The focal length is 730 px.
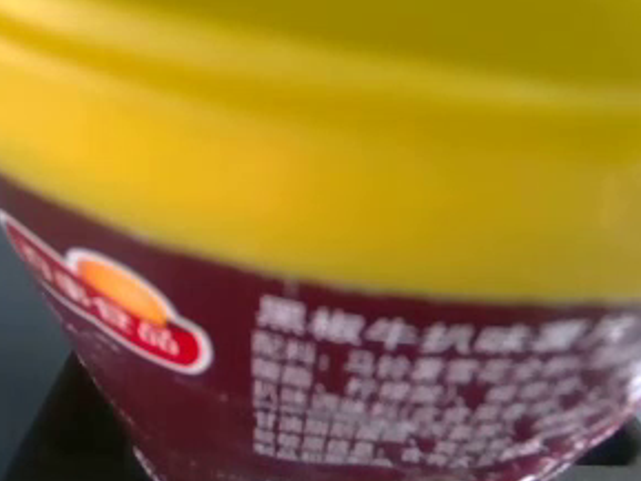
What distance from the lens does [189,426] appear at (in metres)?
0.06

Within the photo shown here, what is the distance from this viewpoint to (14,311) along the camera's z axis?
0.27 metres

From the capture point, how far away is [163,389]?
5.3 cm

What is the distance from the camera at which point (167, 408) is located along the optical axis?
56 millimetres
